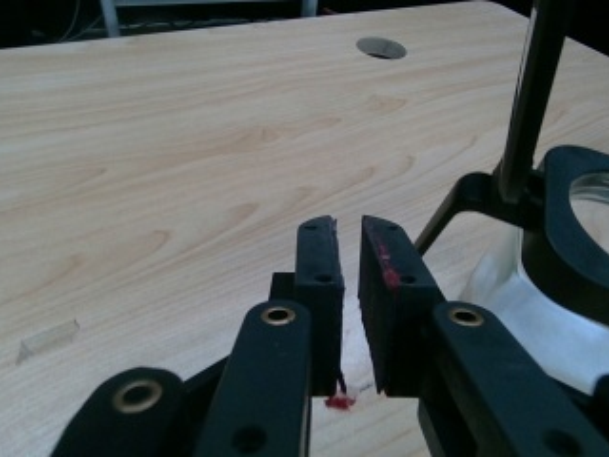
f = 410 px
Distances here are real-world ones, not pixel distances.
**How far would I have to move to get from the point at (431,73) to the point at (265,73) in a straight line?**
I get 15.2 cm.

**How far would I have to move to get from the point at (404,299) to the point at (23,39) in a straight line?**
I get 151.3 cm.

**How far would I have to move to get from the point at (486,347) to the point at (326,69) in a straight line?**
I get 33.0 cm.

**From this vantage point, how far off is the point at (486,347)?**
The point at (486,347) sits about 6.3 cm away.

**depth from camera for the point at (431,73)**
Roughly 37.2 cm from the viewpoint.

